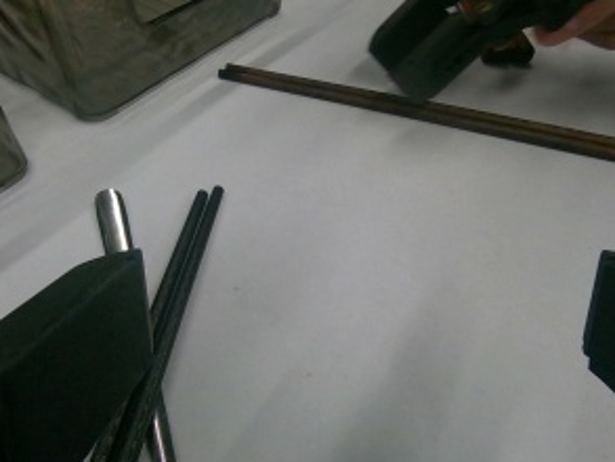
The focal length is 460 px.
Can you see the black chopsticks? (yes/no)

Yes.

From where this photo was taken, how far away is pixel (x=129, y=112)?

21.3 centimeters.

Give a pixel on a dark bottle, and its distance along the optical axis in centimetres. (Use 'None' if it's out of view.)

None

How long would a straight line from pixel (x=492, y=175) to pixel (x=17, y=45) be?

21.4 centimeters.

